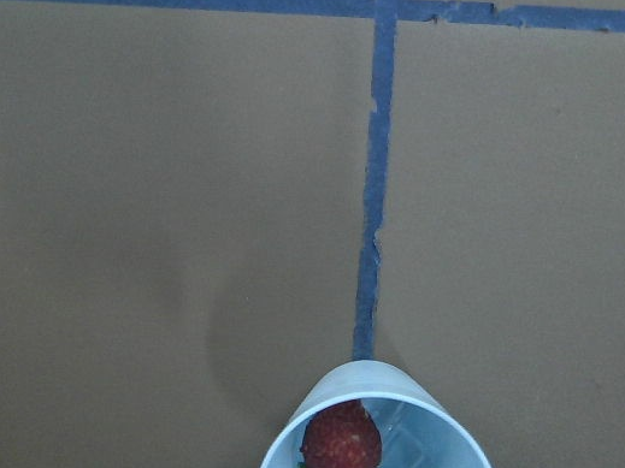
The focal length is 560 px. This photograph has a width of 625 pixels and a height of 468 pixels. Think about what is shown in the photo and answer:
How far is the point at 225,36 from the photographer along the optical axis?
0.841ft

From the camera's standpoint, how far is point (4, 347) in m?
0.265

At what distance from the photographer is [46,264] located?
26.3 cm

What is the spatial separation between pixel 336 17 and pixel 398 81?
0.040 meters

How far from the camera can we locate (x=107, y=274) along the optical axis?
0.262 meters

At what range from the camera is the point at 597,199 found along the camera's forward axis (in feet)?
0.818

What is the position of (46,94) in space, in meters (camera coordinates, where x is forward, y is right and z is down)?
(0.261, -0.123, -0.065)

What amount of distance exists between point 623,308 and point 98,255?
241 mm

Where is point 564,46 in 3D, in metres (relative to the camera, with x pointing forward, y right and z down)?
(0.248, 0.113, -0.084)

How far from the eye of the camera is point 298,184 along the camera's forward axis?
25.6 centimetres

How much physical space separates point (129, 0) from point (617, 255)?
0.821 ft

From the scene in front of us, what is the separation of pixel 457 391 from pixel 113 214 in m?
0.177

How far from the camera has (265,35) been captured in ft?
0.838

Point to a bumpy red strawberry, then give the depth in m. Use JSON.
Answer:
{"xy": [340, 444], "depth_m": 0.228}

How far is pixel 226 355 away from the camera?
0.259 meters
